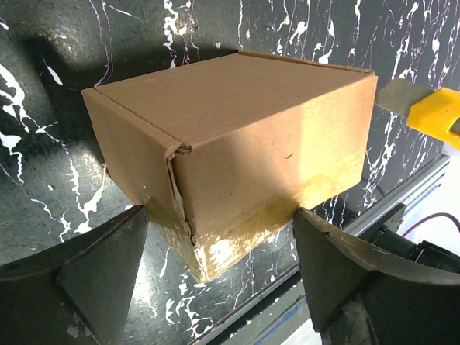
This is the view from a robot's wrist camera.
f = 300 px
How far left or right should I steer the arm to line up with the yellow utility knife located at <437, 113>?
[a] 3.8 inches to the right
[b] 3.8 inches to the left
[a] 3.8 inches to the right
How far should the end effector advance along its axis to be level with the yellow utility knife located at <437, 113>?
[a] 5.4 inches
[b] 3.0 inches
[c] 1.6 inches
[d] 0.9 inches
[d] 0.9 inches
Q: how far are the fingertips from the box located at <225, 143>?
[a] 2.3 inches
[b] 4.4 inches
[a] 2.3 inches
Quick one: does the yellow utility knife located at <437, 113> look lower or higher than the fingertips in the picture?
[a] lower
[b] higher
[b] higher
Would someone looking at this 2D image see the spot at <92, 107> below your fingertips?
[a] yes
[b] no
[b] no
